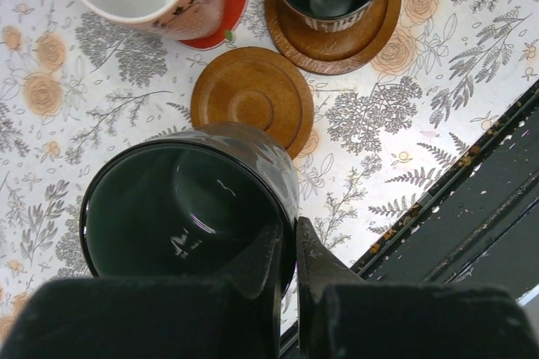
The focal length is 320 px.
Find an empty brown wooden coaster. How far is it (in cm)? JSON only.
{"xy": [252, 97], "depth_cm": 28.2}
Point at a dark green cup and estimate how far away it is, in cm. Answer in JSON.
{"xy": [184, 203], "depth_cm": 18.1}
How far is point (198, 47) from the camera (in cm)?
28.1
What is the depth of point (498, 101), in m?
0.269
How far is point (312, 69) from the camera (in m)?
0.269
